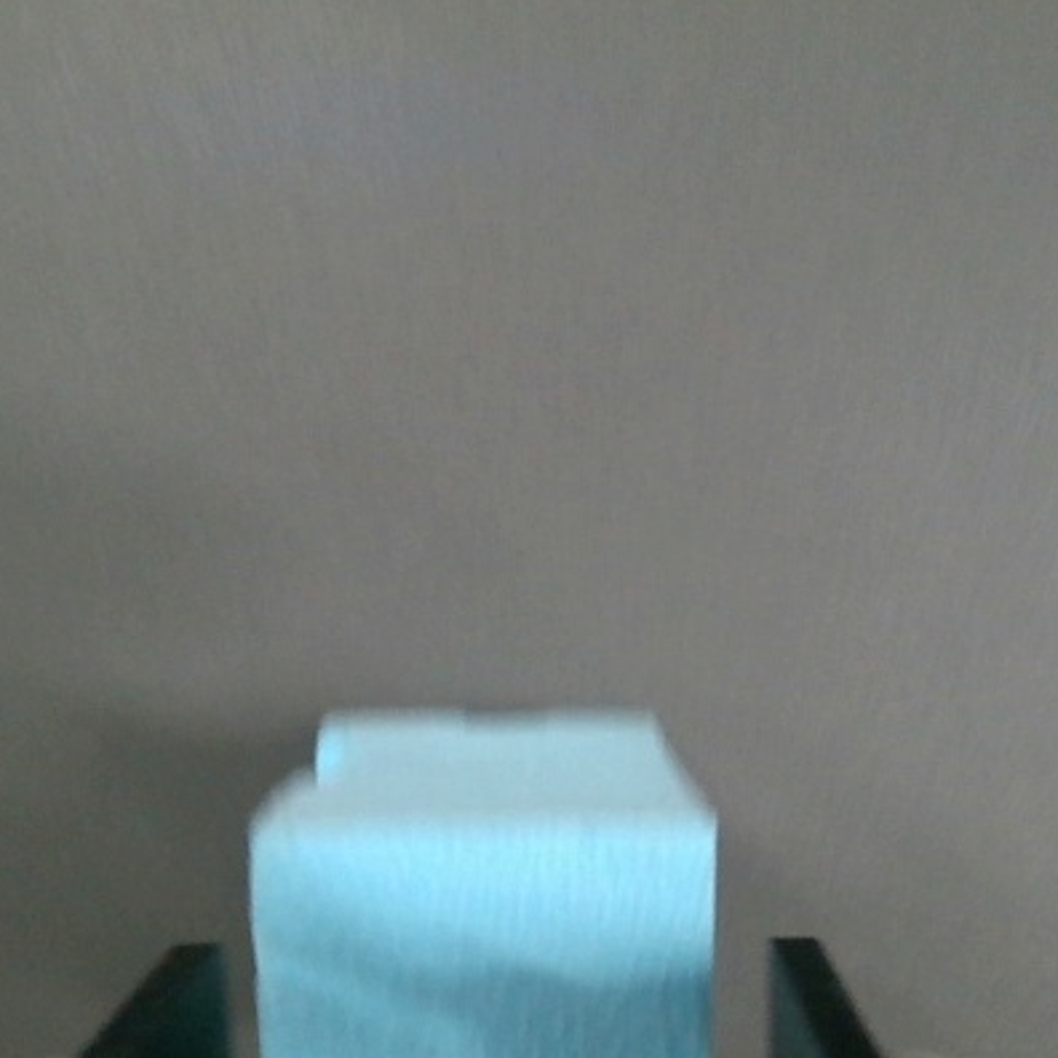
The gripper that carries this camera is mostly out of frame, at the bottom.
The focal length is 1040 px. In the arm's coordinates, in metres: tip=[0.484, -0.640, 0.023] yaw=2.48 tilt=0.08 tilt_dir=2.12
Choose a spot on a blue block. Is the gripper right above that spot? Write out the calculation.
Blue block: pixel (487, 1005)
Where the gripper would land: (501, 1017)
Gap right in the picture: about -0.002 m
Gap up in the picture: about 0.015 m
Picture right, in the arm's axes = (cos(yaw), sin(yaw)) = (cos(2.48), sin(2.48)) = (-0.789, 0.614)
Picture up, in the arm's axes = (-sin(yaw), cos(yaw)) = (-0.614, -0.789)
Move = gap right * picture right + gap up * picture up = -0.002 * (-0.789, 0.614) + 0.015 * (-0.614, -0.789) = (-0.008, -0.013) m
Target = tip + move = (0.484, -0.640) + (-0.008, -0.013) = (0.476, -0.653) m
Length of the move = sqrt((-0.008)^2 + (-0.013)^2) = 0.015 m
Lined up (within 0.02 m)? 0.015 < 0.02, so yes
